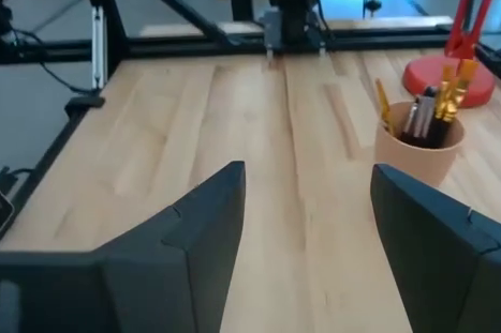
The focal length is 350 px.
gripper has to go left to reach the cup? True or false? false
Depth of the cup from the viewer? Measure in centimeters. 30.5
